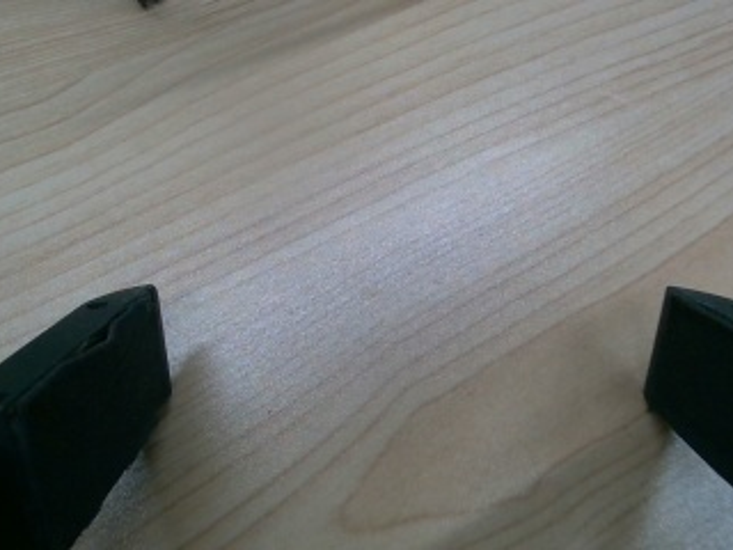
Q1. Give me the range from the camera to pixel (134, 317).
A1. Around 76 mm

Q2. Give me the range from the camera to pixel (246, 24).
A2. Around 145 mm

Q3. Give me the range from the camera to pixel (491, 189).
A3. Around 121 mm

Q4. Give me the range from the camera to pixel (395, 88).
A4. Around 135 mm

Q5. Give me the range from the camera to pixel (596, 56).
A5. Around 142 mm

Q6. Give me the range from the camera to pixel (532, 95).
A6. Around 135 mm

